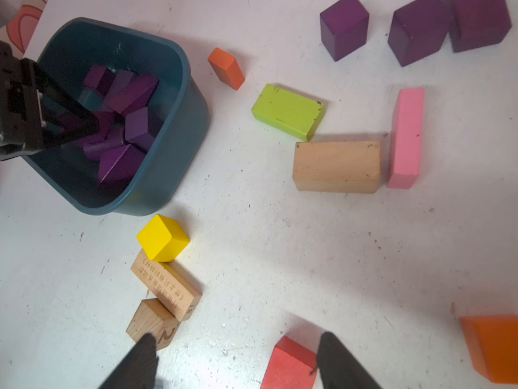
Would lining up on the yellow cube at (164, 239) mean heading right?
No.

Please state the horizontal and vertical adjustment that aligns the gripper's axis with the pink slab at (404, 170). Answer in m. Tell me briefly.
Move 0.114 m to the right and 0.030 m up.

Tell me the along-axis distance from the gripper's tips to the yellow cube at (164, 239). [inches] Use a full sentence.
Only counting the approach direction, the yellow cube at (164, 239) is forward of the fingertip plane by 5.1 in.

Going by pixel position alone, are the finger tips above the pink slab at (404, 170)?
No.

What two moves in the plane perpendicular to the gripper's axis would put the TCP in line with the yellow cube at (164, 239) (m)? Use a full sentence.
The gripper should go 0.067 m to the left and 0.041 m down.

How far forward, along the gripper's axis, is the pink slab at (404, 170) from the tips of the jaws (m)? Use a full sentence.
The along-axis distance from the fingertips to the pink slab at (404, 170) works out to 0.102 m.

